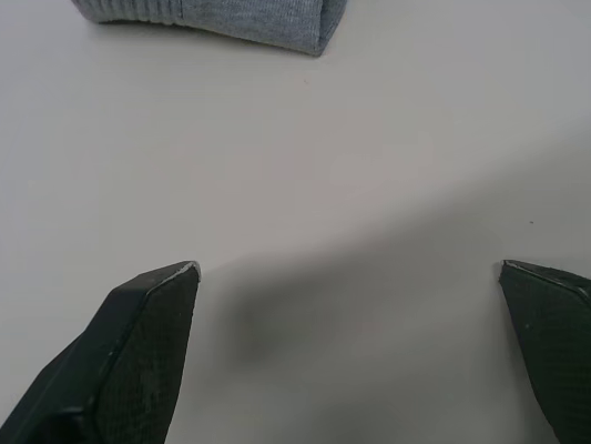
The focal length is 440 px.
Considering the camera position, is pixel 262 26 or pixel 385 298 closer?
pixel 385 298

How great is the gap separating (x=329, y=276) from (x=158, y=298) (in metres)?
0.050

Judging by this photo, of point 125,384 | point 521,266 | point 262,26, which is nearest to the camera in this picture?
point 125,384

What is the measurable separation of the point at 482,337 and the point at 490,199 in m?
0.037

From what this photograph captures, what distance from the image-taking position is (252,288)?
11.8 cm

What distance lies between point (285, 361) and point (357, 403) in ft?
0.065

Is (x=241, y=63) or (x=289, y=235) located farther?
(x=241, y=63)

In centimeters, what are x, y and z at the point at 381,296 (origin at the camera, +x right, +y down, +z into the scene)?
(2.2, 1.9, 11.0)

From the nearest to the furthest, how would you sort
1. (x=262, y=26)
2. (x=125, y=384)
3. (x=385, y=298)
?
(x=125, y=384) < (x=385, y=298) < (x=262, y=26)

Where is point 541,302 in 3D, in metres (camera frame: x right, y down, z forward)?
(0.047, 0.015, 0.081)

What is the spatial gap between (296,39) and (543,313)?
0.356ft

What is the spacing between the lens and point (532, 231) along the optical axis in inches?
4.26

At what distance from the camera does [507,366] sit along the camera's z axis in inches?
3.83

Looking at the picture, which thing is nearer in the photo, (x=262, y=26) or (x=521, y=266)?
(x=521, y=266)

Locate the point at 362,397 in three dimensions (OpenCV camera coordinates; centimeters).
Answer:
(1.6, 4.1, 10.1)

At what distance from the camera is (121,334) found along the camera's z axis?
2.56 inches

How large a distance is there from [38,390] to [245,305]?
0.060 m

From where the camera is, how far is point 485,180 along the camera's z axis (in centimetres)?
11.6

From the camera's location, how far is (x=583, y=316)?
0.068m

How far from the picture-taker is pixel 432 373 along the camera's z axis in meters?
0.100

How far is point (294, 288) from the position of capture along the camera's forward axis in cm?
11.5

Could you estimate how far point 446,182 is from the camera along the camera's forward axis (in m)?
0.118

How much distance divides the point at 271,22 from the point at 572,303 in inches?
4.59
